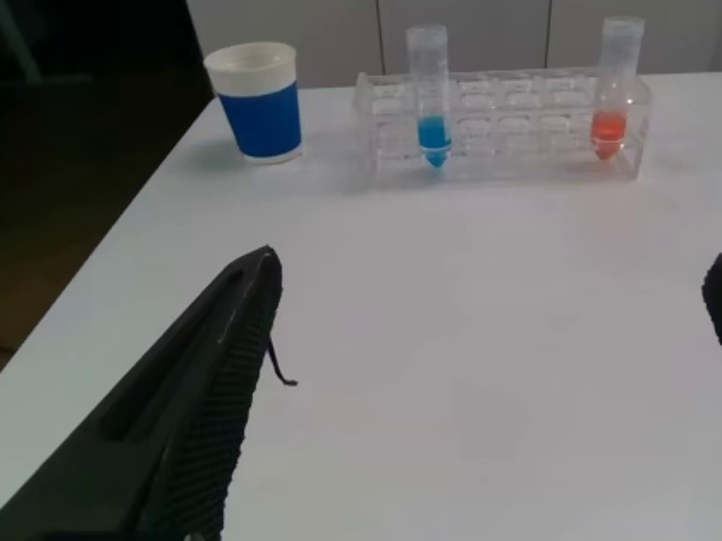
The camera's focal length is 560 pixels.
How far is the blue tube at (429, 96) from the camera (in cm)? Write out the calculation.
True size ~ 11.0 cm
Endpoints: (425, 24), (433, 167)
Apparent size = sqrt((433 - 425)**2 + (167 - 24)**2) = 143 px
Distance from the camera = focal length * true size / apparent size = 560 * 11.0 / 143 = 43.1 cm
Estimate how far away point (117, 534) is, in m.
0.060
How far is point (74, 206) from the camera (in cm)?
192.8
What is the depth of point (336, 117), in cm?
58.9
